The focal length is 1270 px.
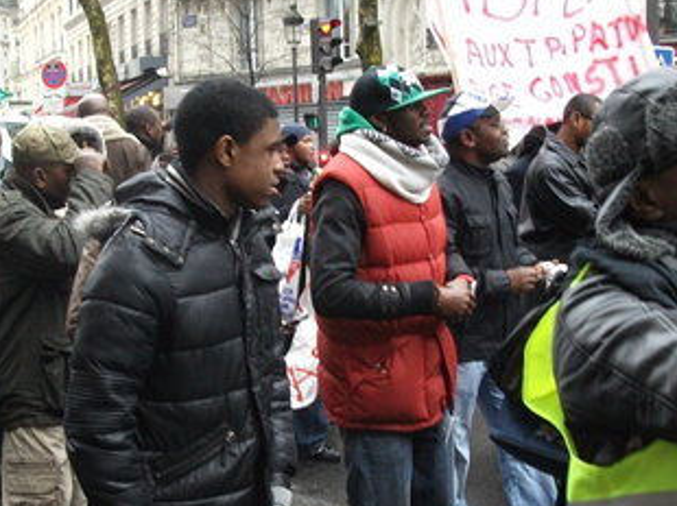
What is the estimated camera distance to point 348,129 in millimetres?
4171

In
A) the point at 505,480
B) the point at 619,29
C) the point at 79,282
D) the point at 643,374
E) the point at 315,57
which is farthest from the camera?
the point at 315,57

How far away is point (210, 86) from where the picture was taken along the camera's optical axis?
3.06 m

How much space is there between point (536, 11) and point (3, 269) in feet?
10.8

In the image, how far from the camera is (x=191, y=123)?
304cm

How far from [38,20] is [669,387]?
226 feet

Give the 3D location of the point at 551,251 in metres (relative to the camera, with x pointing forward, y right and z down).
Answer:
(5.31, 0.87, 0.00)

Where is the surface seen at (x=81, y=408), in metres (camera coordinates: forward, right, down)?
(2.80, -0.57, 0.35)

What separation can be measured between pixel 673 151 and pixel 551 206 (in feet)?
10.7

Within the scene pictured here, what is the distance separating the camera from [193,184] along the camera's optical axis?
3019 mm

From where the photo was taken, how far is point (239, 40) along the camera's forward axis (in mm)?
35785

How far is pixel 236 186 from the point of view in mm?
3022

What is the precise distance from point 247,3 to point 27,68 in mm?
41621

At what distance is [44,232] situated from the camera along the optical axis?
4256mm

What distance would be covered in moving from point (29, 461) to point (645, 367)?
10.2ft

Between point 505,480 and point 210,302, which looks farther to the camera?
point 505,480

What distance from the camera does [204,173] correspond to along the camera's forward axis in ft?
9.93

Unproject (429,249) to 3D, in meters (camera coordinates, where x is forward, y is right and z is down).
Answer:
(4.25, 0.30, -0.01)

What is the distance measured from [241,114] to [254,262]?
0.37 meters

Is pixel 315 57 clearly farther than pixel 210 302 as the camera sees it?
Yes

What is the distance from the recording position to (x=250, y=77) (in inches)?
1359

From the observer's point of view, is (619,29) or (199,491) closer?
(199,491)

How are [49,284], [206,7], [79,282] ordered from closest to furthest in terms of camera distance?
[79,282]
[49,284]
[206,7]
